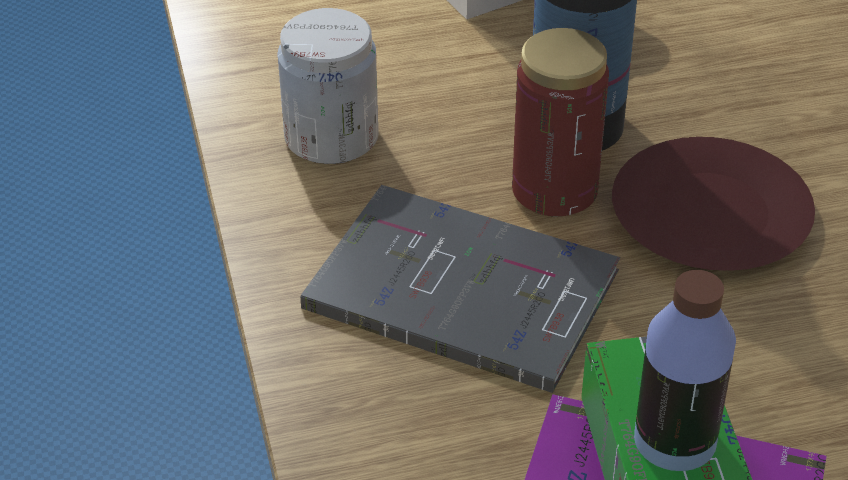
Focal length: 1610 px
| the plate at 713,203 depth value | 140 cm |
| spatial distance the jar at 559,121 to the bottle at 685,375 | 36 cm |
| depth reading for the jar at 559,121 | 132 cm |
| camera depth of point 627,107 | 151 cm |
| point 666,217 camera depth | 139 cm |
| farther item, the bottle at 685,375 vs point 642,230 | point 642,230 |
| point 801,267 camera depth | 135 cm |
